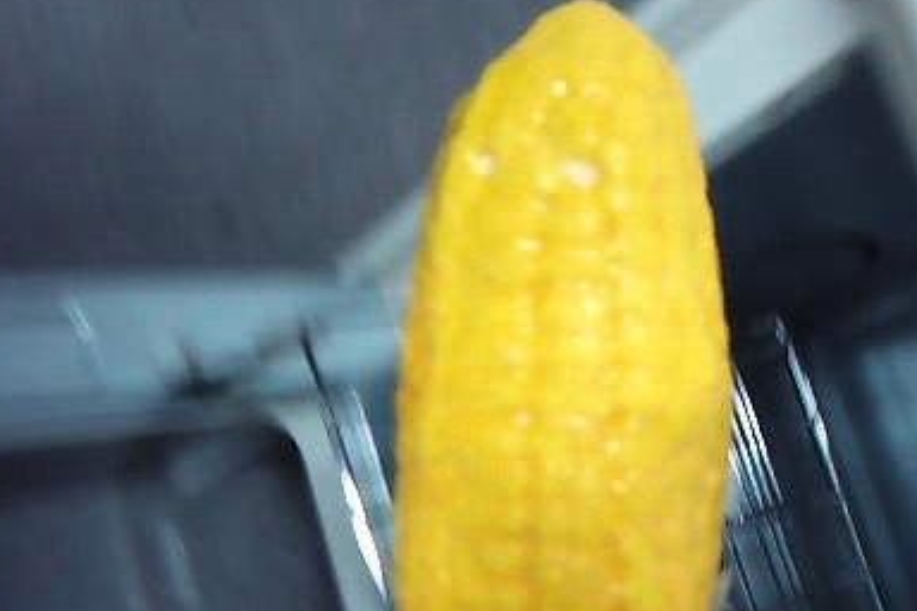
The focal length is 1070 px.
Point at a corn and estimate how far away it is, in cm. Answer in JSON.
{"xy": [562, 442], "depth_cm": 9.6}
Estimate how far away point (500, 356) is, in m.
0.097
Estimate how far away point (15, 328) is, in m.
0.215
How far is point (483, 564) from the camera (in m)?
0.098
